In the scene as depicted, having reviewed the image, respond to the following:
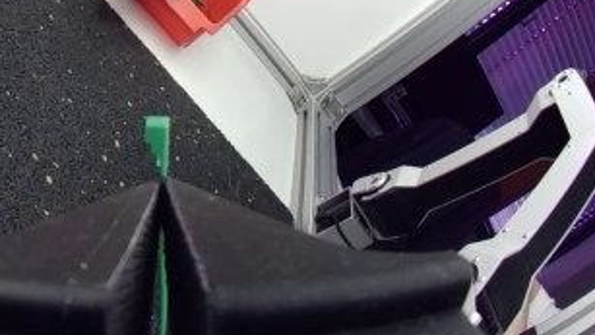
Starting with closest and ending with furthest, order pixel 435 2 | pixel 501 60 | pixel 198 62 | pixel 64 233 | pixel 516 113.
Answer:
pixel 64 233 < pixel 198 62 < pixel 435 2 < pixel 501 60 < pixel 516 113

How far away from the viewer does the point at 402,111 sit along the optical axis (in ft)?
6.68

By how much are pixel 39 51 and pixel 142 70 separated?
140mm

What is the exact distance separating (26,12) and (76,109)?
10.7cm

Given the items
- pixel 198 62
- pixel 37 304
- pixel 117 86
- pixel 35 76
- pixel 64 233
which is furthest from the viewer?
pixel 198 62

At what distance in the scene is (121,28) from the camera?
0.45m

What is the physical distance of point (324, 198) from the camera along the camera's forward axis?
0.68m

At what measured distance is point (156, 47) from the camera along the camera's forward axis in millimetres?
522

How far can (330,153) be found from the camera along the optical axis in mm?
814

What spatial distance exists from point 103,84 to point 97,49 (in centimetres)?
4.6

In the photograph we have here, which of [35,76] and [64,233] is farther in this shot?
[35,76]

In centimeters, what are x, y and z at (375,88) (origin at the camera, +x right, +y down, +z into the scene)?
(16.3, -15.5, 89.0)

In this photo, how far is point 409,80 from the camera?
1.95 m

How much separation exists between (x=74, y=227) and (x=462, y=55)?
6.699 feet

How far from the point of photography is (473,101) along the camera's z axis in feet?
6.54

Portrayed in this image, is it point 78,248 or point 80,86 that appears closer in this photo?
point 78,248

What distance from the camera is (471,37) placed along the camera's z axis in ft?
8.20

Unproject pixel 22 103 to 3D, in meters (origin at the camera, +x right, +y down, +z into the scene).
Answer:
(-0.205, -0.043, 0.281)

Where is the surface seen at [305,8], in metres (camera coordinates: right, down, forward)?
(0.024, -0.309, 0.835)

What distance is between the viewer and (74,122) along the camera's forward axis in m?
0.33

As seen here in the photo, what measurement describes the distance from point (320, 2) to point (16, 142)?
689 mm

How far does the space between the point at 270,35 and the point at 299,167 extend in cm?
30.9

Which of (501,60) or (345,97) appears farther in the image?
(501,60)
